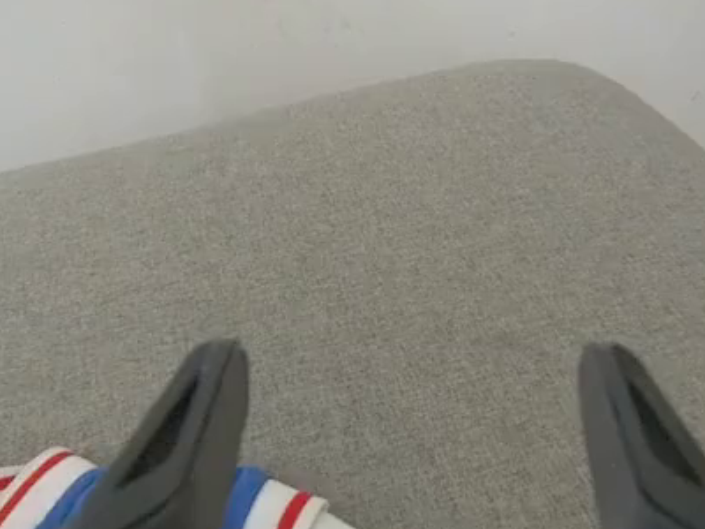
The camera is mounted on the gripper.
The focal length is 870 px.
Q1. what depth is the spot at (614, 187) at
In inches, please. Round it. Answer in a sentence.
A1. The spot at (614, 187) lies at roughly 15 inches from the camera.

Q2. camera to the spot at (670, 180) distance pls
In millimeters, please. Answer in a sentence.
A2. From the lens, the spot at (670, 180) is about 385 millimeters away.

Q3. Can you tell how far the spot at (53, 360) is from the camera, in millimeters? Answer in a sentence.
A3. Seen from the camera, the spot at (53, 360) lies at a depth of 324 millimeters.

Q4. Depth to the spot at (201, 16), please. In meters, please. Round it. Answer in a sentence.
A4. The spot at (201, 16) has a depth from the camera of 0.56 meters.

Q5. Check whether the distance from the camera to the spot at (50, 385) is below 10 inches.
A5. No

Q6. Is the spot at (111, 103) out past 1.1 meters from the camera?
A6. No

